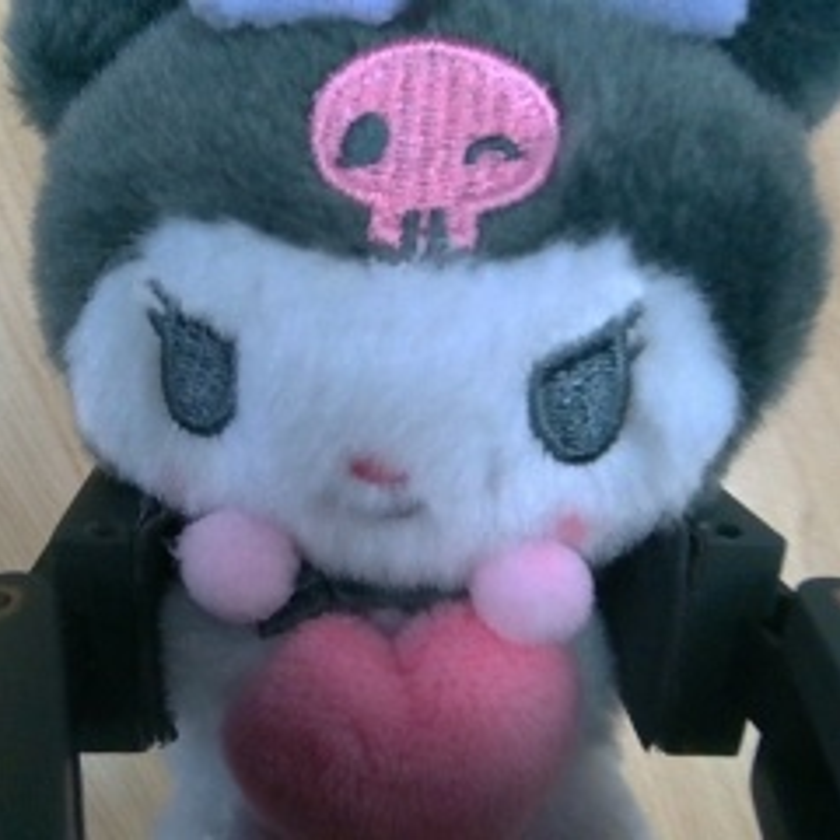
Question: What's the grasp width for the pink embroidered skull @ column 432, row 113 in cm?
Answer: 1.6

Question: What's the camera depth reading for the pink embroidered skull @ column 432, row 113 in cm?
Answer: 6.1

